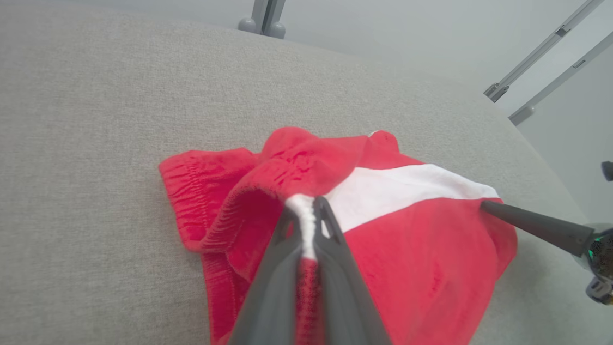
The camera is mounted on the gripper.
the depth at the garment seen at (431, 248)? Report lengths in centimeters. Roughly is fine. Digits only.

19

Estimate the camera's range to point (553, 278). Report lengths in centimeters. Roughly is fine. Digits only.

29

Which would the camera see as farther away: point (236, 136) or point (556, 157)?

point (556, 157)

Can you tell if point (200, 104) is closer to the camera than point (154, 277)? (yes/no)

No.

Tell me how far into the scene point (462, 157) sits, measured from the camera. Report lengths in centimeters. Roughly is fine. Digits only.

37

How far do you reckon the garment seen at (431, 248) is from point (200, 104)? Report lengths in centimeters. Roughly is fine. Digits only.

22

